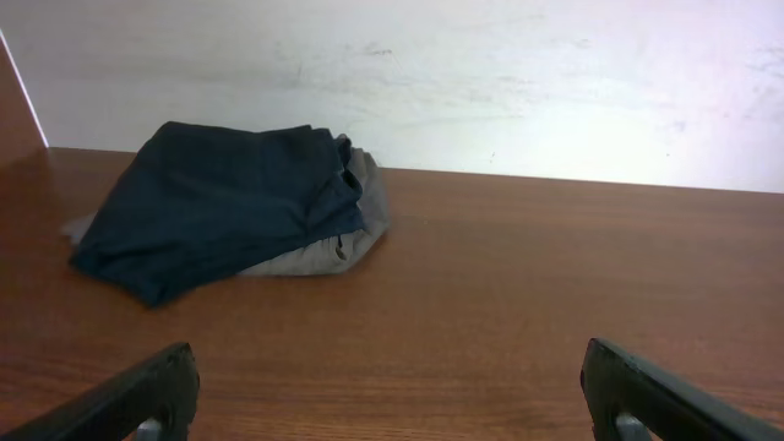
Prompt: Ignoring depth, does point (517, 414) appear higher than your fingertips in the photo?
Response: No.

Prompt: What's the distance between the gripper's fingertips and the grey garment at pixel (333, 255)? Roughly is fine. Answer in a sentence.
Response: The straight-line distance between the gripper tips and the grey garment at pixel (333, 255) is 28 centimeters.

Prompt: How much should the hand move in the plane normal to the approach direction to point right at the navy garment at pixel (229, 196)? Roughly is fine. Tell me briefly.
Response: Go 16 centimeters left and 8 centimeters down.

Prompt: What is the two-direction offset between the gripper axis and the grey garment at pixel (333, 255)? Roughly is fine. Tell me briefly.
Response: The gripper should go 5 centimeters left and 12 centimeters down.

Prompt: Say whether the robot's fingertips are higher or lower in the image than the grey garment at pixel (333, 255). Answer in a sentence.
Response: The robot's fingertips are lower in the image.

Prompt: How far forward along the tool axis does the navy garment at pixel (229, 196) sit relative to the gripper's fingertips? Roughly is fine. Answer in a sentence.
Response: To be level with the navy garment at pixel (229, 196), the gripper must still advance 30 centimeters.

